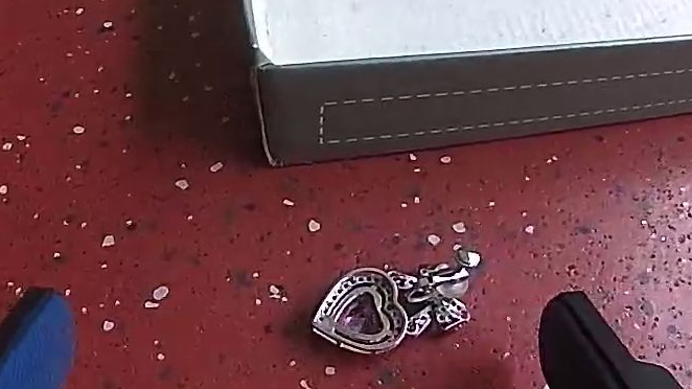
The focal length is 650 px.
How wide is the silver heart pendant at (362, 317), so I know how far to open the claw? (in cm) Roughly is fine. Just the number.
2

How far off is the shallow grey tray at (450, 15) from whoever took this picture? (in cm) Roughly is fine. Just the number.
18

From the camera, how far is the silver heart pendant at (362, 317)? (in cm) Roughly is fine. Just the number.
13

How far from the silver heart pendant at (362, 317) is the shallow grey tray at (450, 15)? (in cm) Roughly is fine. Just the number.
9

